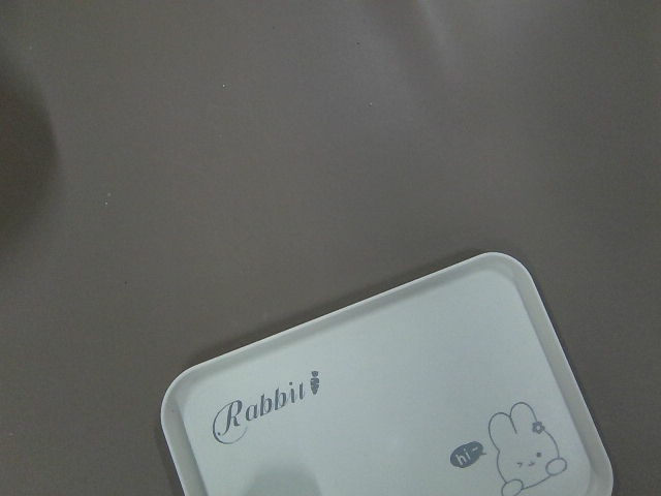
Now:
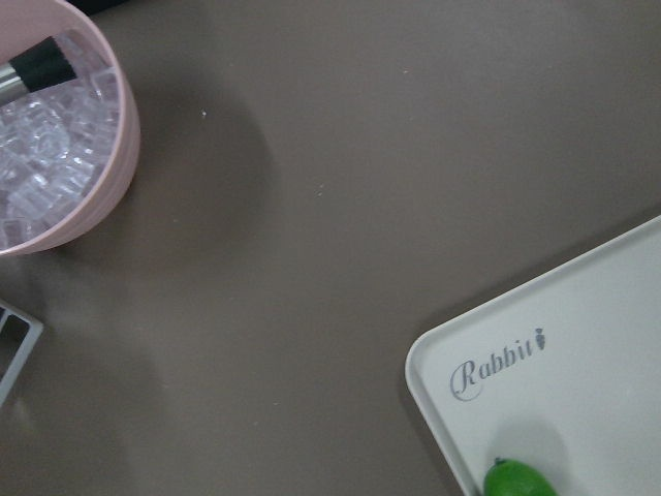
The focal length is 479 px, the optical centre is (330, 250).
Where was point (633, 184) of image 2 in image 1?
[432, 233]
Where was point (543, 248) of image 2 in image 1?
[334, 287]
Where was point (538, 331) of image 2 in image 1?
[314, 374]
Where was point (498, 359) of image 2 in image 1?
[268, 400]
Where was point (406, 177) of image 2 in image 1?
[202, 195]
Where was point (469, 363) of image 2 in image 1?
[237, 403]
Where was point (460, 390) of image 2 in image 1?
[222, 431]
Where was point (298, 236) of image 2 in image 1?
[69, 245]
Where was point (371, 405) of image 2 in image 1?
[121, 442]
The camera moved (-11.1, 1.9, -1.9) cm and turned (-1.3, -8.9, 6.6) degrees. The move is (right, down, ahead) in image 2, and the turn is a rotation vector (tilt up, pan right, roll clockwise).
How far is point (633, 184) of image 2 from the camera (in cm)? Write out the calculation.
Same point in image 1: (432, 233)
Lens distortion: small
Corrected for the turn = (432, 233) rotated by (1.3, 8.9, -6.6) degrees = (510, 204)
Disparity in x = 510 - 633 = -123 px
Pixels from centre = 510 - 330 = 180 px
Depth = (focal length * move right - pixels from centre * move ahead) / disparity = (479 * (-11.1) - 180 * (-1.9)) / (-123) = (-5316.9 - (-342)) / (-123) = -4974.9 / (-123) = 40.4 cm
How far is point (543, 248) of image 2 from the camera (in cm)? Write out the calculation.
Same point in image 1: (334, 287)
Lens distortion: small
Corrected for the turn = (334, 287) rotated by (1.3, 8.9, -6.6) degrees = (413, 271)
Disparity in x = 413 - 543 = -130 px
Pixels from centre = 413 - 330 = 83 px
Depth = (focal length * move right - pixels from centre * move ahead) / disparity = (479 * (-11.1) - 83 * (-1.9)) / (-130) = (-5316.9 - (-157.7)) / (-130) = -5159.2 / (-130) = 39.7 cm
